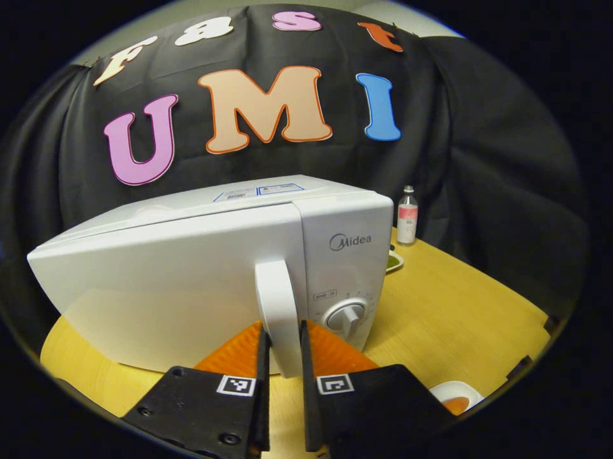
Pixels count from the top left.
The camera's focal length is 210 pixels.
(1) Estimate the camera's range to the white microwave near (348, 242). Measure in centimetres.
Solution: 12.8 centimetres.
(2) Estimate the camera's range to the pink label near (407, 215). Measure in centimetres.
Solution: 48.6 centimetres.
(3) Estimate the camera's range to point (393, 259). Measure in centimetres.
Solution: 45.2 centimetres.
(4) Estimate the camera's range to point (211, 214). Measure in centimetres.
Solution: 11.7 centimetres.
(5) Estimate the camera's range to point (161, 159). Measure in centimetres.
Solution: 42.7 centimetres.
